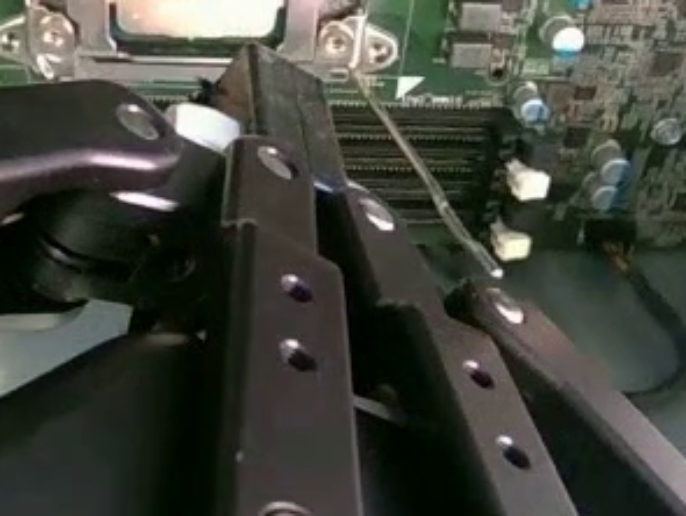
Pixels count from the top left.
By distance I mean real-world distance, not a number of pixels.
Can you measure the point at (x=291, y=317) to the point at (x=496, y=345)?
1.4 inches
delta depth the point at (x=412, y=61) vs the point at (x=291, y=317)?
6.0 inches
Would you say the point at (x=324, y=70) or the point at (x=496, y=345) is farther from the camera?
The point at (x=324, y=70)
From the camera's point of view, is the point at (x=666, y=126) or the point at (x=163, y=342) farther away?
The point at (x=666, y=126)
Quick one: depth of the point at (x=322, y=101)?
5.9 inches
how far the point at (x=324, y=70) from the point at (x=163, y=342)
6.3 inches
